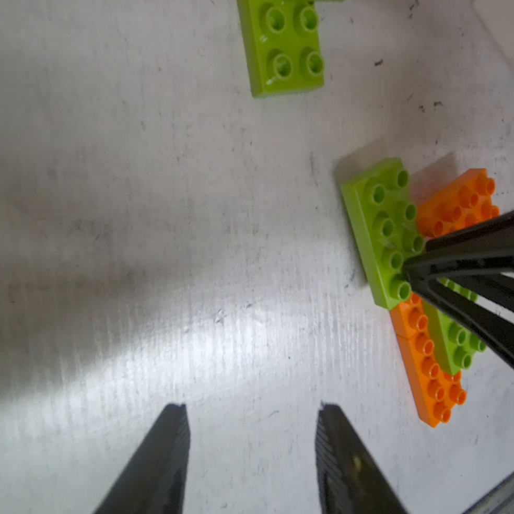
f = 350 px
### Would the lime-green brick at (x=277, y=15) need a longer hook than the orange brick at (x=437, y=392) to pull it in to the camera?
no

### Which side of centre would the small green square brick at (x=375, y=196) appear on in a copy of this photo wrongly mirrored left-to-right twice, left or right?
right

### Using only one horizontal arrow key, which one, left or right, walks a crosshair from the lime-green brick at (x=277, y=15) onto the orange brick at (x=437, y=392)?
right

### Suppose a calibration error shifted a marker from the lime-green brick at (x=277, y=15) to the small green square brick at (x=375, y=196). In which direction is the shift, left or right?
right

